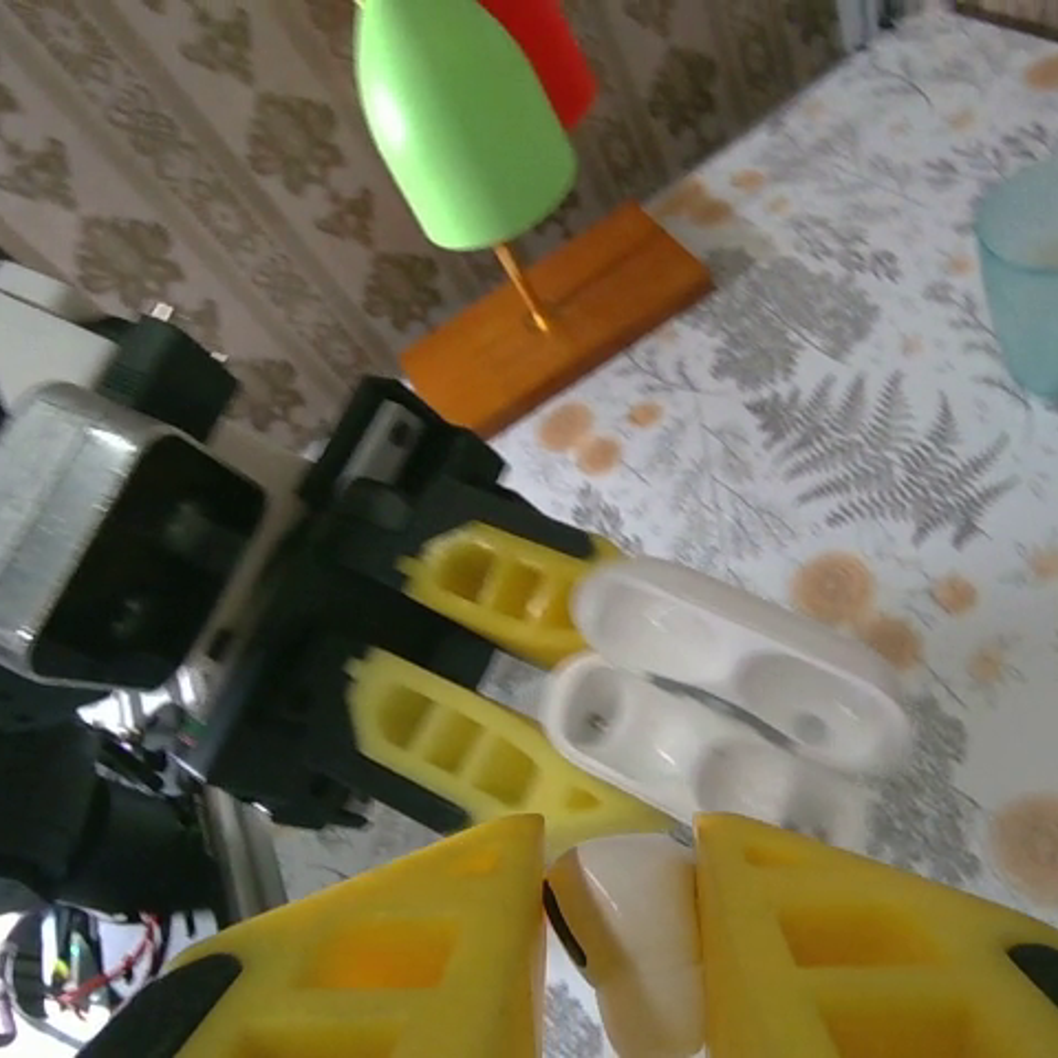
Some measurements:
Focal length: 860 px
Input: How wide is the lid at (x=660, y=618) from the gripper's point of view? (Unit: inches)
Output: About 0.7 in across.
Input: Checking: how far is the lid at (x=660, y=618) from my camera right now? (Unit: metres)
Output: About 0.147 m.
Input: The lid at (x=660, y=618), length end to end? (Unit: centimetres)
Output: About 5.9 cm, I think.
